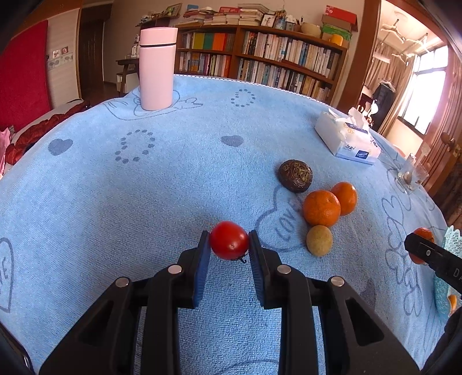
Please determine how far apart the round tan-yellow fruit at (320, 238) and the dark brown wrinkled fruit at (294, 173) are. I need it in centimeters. It's about 7.6 centimeters.
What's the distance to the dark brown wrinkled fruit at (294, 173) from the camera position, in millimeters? I'd say 180 millimeters.
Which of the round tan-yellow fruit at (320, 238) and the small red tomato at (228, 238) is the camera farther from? The round tan-yellow fruit is further away.
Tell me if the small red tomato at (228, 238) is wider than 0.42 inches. yes
